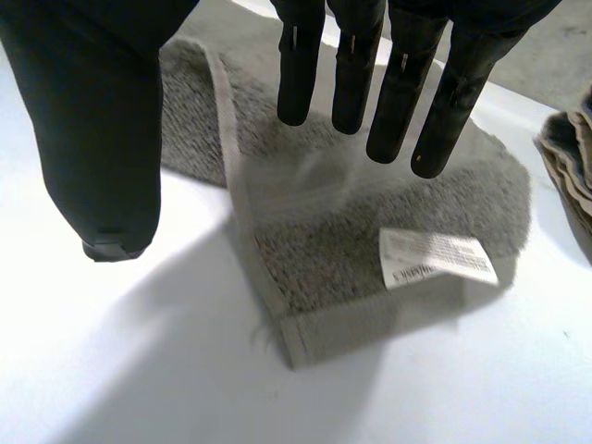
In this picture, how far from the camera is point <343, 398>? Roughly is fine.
Roughly 13 cm from the viewpoint.

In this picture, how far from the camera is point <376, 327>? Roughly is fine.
Roughly 15 cm from the viewpoint.

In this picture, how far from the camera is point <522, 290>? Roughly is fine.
Roughly 20 cm from the viewpoint.

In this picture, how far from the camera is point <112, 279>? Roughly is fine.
Roughly 14 cm from the viewpoint.

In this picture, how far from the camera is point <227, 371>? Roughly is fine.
Roughly 12 cm from the viewpoint.

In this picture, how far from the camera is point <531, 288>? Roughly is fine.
Roughly 20 cm from the viewpoint.

